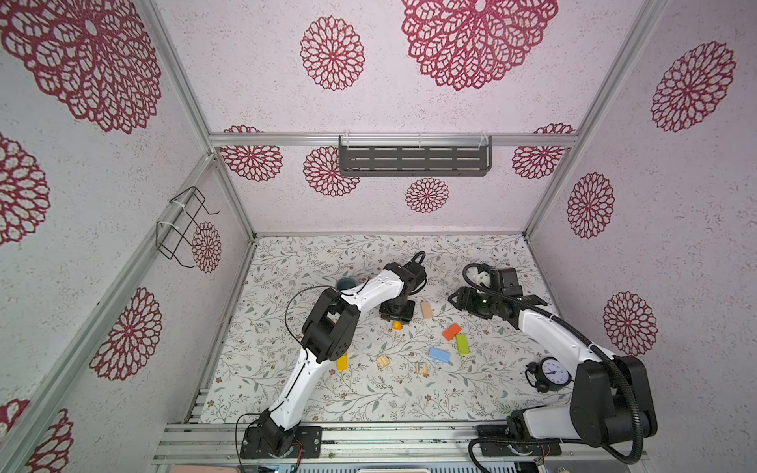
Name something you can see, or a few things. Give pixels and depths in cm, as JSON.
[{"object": "blue wood block", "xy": [435, 353], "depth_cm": 90.4}]
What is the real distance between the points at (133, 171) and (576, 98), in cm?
120.3
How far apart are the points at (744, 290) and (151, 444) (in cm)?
132.7
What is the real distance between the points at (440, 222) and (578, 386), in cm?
88.2
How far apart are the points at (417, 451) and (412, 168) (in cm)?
81.3
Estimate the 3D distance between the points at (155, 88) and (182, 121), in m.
0.12
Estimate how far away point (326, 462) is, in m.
0.73
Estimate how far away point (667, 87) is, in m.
0.69
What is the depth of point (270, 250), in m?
1.18
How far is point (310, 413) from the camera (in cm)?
80.3
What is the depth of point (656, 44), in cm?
71.2
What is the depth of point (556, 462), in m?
0.74
